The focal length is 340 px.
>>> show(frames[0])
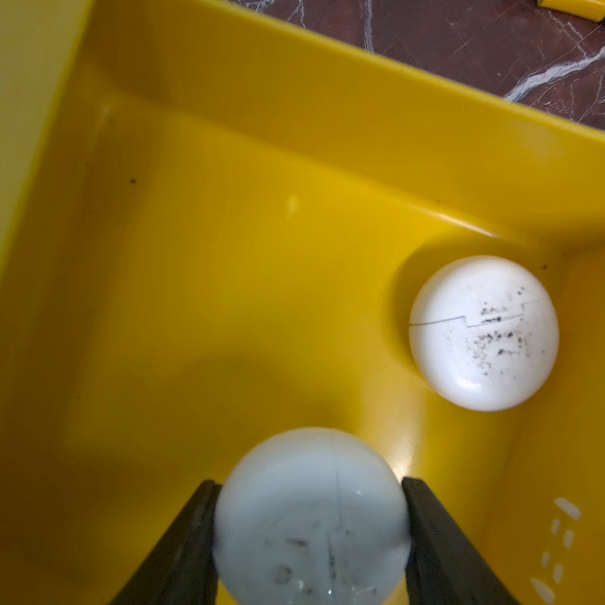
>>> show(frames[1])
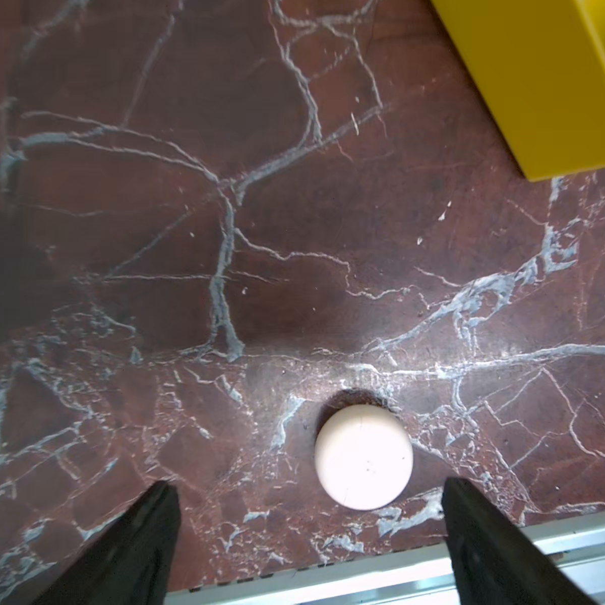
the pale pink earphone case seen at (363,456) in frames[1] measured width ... 1.9in
